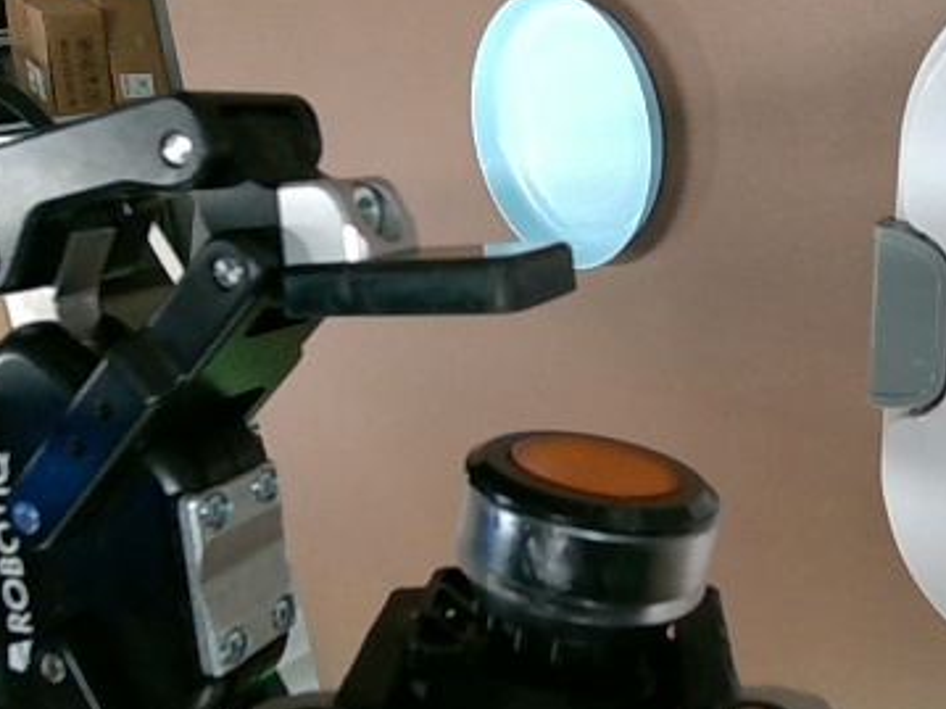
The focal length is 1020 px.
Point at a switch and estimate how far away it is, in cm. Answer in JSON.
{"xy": [581, 541], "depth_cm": 12.5}
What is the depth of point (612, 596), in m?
0.125
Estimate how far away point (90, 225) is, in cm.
20.3
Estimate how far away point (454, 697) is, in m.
0.127
